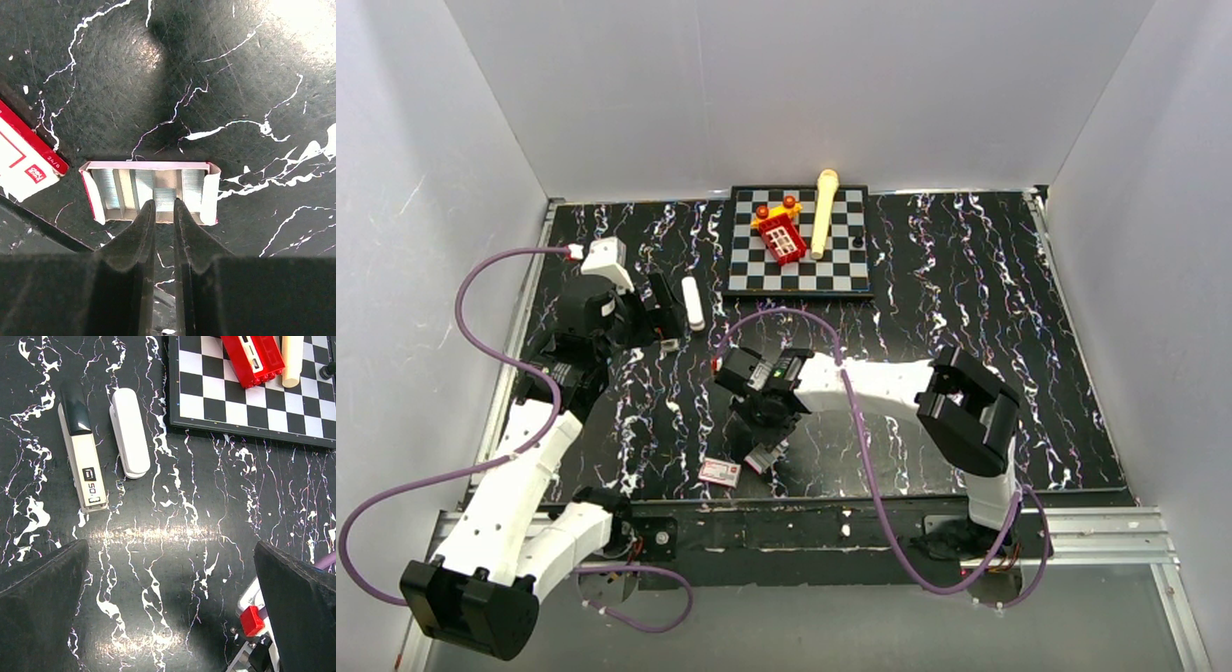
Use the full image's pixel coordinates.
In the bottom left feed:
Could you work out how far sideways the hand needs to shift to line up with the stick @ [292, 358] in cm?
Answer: right: 18.6
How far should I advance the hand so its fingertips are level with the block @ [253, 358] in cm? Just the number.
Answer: 39.1
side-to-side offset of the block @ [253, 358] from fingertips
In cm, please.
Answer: right: 12.5
